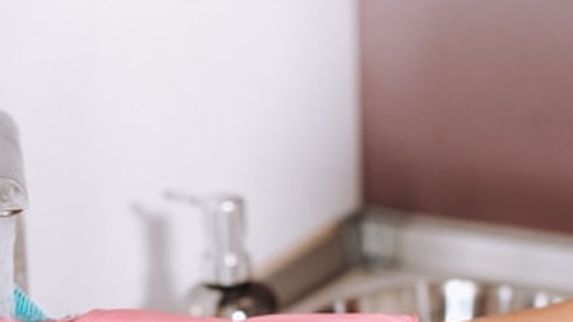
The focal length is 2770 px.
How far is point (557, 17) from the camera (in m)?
1.931
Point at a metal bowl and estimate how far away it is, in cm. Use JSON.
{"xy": [452, 311], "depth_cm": 190.8}
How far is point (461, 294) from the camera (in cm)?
190.5
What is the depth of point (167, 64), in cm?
182.5
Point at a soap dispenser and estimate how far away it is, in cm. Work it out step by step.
Pixel: (225, 264)
Endpoints: (212, 195), (236, 321)
Apparent size = √((236 − 212)² + (321 − 195)²) = 128 px
Actual size ≈ 8.2 cm
Depth = focal length × actual size / apparent size = 2770 × 8.2 / 128 = 177.5 cm
